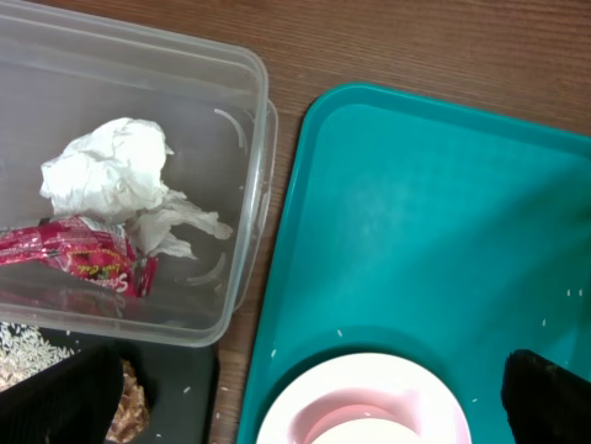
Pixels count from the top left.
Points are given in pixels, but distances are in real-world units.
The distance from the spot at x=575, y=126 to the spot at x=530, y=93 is 2.1 inches.
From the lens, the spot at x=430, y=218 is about 13.8 inches away.
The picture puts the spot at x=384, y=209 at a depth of 13.8 inches.
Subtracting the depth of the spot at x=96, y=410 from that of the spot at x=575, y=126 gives 10.5 inches.
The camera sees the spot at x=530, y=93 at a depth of 13.8 inches.
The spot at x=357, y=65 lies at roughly 13.6 inches from the camera.
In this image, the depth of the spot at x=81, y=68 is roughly 13.1 inches.
